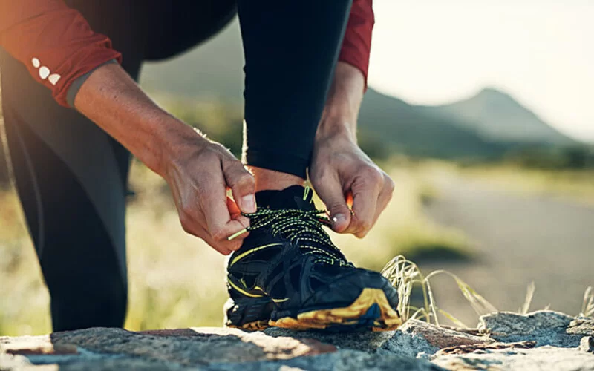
If I'm looking through this camera, how far away is the grey cuff at pixel column 79, row 84? Answer in a sentence. Along the camera's viewing axis, the grey cuff at pixel column 79, row 84 is 1.015 metres out.
How far does the black running shoe at pixel column 302, row 274 sit from the shoe sole at pixel column 339, row 317? Answer in a sentence. The straight-line distance between the shoe sole at pixel column 339, row 317 and the black running shoe at pixel column 302, row 274 is 0.076 metres.
Please report the distance between the lens and the black running shoe at pixel column 302, row 274. Answer in a sentence. The camera's distance to the black running shoe at pixel column 302, row 274 comes out to 0.968 metres.
Tell me the distance between the camera and the shoe sole at pixel column 339, row 317. Answer in a sentence. The shoe sole at pixel column 339, row 317 sits 0.920 metres from the camera.
